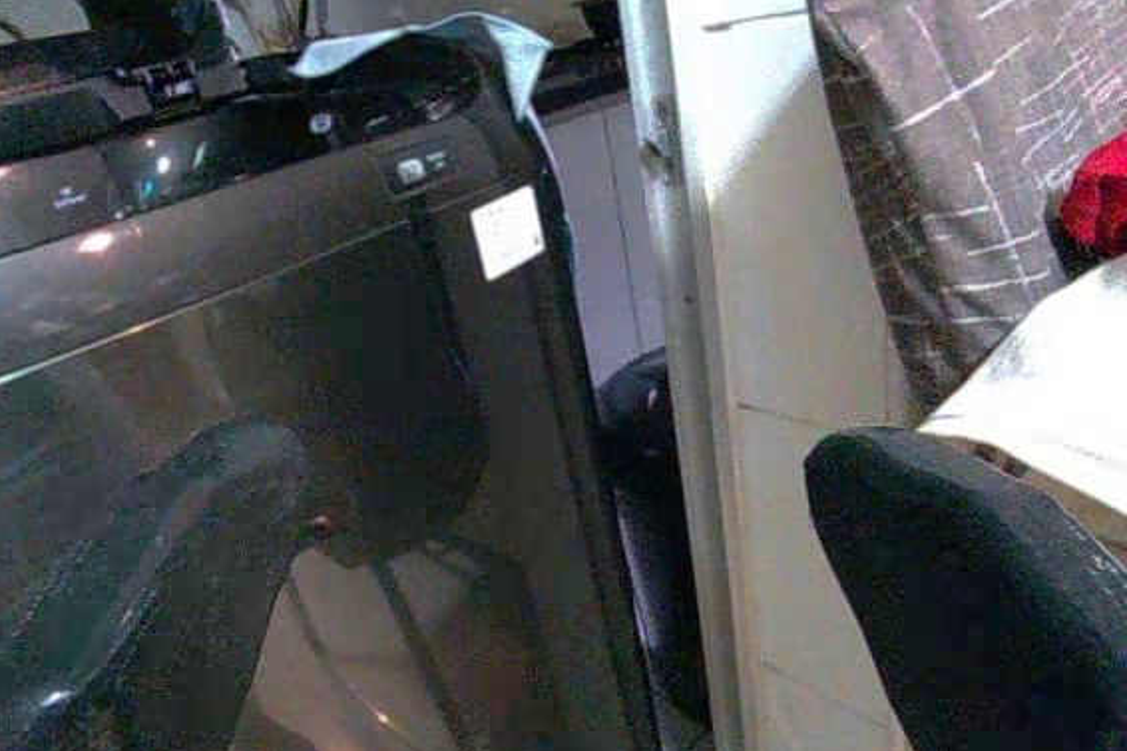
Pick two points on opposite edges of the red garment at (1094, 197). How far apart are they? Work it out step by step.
Physical span ≈ 3.8 cm
Edge pixels: (1094, 152), (1094, 250)
Span in the image = 250 − 152 = 98 px
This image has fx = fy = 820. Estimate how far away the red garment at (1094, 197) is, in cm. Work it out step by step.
Depth = focal length × physical span / span in the image = 820 × 3.8 / 98 = 31.8 cm
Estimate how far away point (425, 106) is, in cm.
52.1
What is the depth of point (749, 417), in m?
0.566
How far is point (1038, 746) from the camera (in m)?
0.063
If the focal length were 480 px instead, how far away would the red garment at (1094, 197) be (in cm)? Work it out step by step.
Depth = focal length × physical span / span in the image = 480 × 3.8 / 98 = 18.6 cm
